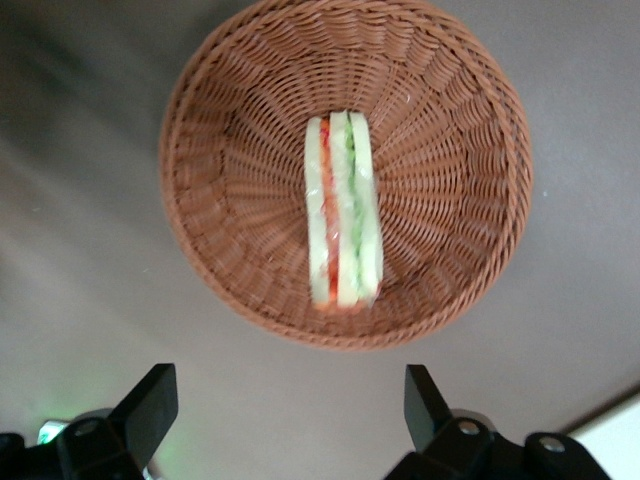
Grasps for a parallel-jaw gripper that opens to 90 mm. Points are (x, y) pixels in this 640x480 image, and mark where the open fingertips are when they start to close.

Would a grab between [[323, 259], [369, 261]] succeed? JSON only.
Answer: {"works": false, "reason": "too_narrow"}

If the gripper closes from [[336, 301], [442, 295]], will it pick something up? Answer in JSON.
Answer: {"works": false, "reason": "slips"}

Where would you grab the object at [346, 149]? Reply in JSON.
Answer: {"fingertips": [[299, 256], [394, 264]]}

